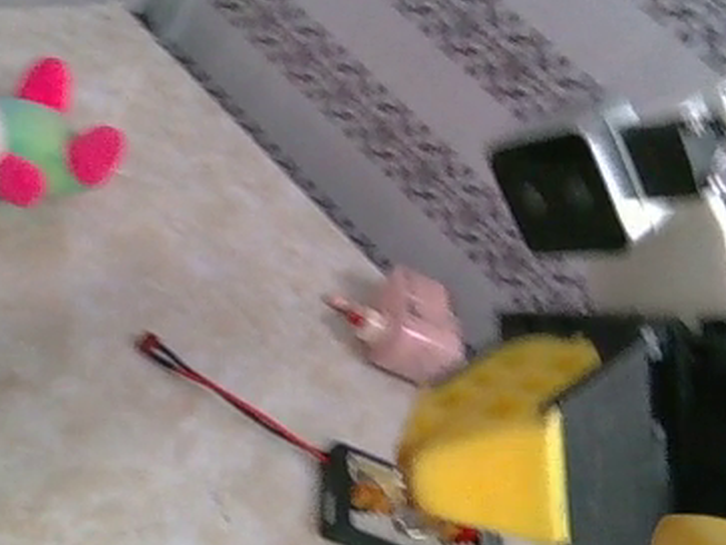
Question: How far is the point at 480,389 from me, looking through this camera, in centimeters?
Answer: 22.3cm from the camera.

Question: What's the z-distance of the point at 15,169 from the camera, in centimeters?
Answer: Somewhere near 48.0cm.

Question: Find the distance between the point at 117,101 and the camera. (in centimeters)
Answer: About 69.8cm.

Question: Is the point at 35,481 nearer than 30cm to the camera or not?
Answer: Nope.

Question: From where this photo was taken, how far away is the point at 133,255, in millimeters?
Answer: Roughly 580mm.

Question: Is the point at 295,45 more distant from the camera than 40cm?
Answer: Yep.

